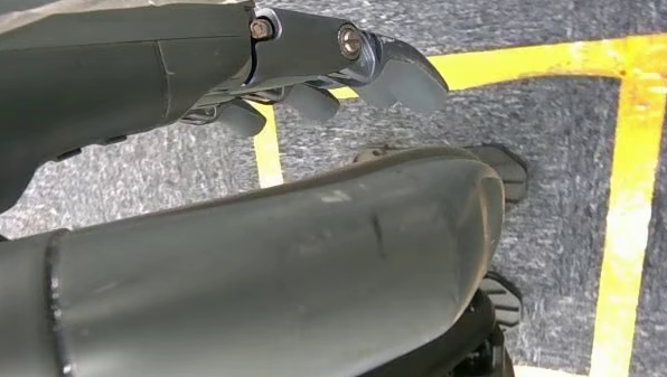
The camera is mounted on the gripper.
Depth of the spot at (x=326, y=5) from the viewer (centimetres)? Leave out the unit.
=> 63.1
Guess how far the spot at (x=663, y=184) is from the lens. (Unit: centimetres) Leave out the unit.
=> 53.5
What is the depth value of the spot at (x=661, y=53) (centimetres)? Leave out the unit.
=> 50.4
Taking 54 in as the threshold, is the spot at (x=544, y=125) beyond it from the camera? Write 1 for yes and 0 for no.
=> 0
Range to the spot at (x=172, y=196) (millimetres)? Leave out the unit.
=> 853
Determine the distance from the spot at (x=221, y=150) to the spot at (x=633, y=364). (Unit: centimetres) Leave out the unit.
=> 64.8
